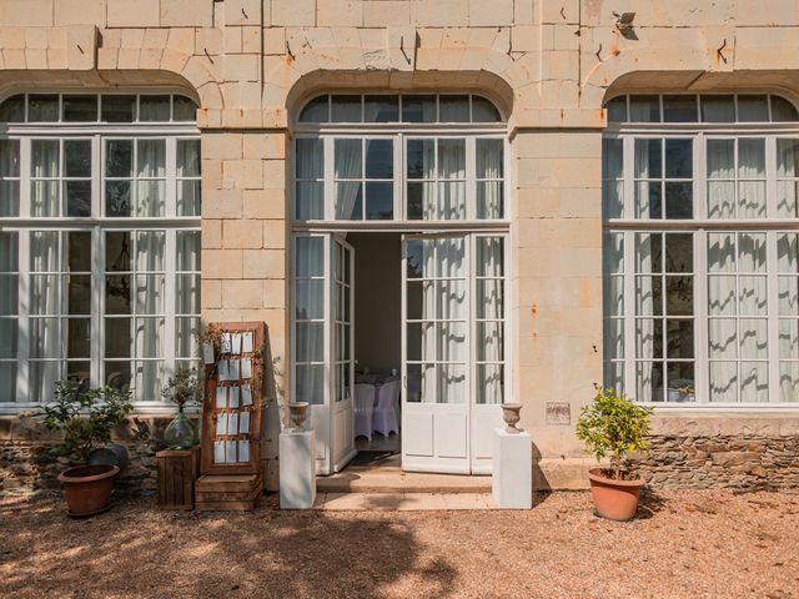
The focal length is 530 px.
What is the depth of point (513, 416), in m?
4.20
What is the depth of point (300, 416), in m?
4.18
